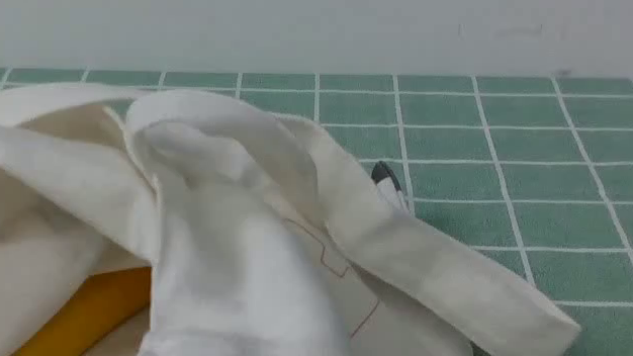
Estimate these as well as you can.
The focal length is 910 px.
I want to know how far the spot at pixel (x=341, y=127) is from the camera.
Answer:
55.0cm.
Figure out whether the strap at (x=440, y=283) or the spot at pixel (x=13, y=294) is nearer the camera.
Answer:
The spot at pixel (x=13, y=294).
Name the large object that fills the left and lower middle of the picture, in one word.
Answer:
Bag
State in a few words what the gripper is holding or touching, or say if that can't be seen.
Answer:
Can't be seen clearly
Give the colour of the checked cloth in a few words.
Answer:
Green with white lines
